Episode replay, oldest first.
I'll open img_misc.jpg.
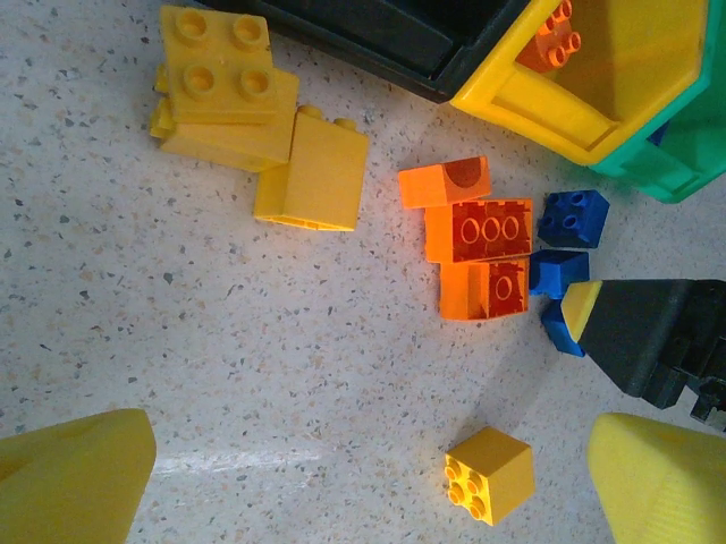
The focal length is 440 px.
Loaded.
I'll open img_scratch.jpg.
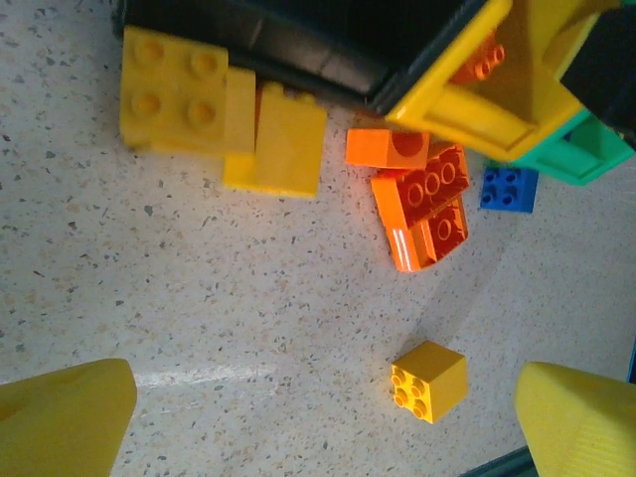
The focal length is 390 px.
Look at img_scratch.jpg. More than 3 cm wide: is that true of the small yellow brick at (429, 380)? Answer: Yep
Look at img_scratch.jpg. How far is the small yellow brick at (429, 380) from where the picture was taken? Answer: ~24.1 cm
